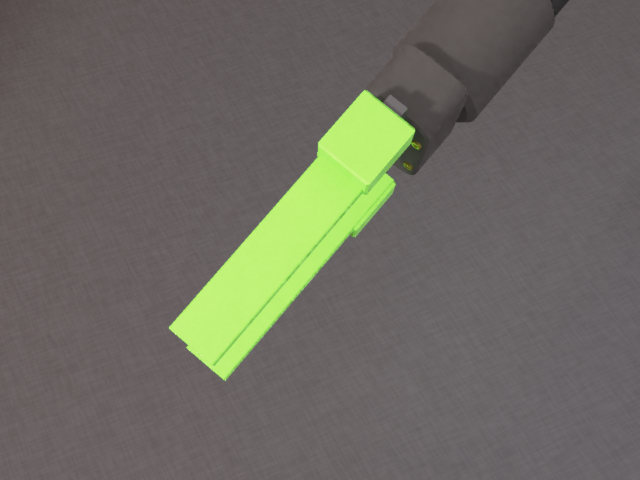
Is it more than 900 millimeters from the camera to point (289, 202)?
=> nope
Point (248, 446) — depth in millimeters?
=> 760 millimeters
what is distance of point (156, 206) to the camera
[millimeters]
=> 898 millimeters
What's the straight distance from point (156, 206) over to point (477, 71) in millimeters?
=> 473 millimeters
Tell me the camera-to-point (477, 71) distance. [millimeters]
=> 474 millimeters
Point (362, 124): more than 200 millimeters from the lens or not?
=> yep
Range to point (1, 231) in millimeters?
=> 873 millimeters
